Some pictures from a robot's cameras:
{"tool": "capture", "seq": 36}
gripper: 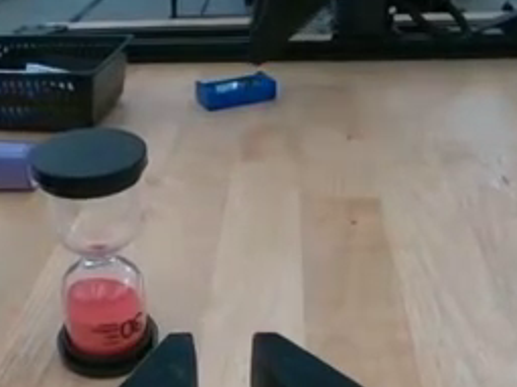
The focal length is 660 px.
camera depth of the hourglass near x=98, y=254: 25.6 centimeters.
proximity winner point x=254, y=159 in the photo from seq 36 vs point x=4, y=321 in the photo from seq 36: Point x=4, y=321 in the photo from seq 36.
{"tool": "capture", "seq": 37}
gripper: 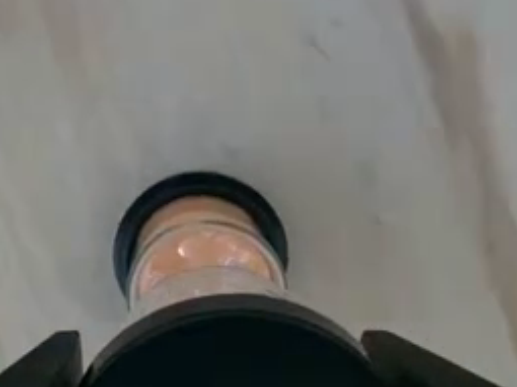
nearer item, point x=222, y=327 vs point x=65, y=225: Point x=222, y=327.
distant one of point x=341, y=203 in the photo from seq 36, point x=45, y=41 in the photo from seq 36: Point x=45, y=41 in the photo from seq 36.
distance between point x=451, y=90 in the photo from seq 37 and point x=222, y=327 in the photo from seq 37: 10.6 centimeters.
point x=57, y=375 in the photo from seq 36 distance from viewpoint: 27.1 centimeters.
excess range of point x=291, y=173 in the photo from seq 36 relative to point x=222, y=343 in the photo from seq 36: 15.2 centimeters.
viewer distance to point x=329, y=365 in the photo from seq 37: 8.2 centimeters.
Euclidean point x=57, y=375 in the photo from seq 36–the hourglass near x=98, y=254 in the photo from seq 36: 6.1 centimeters.
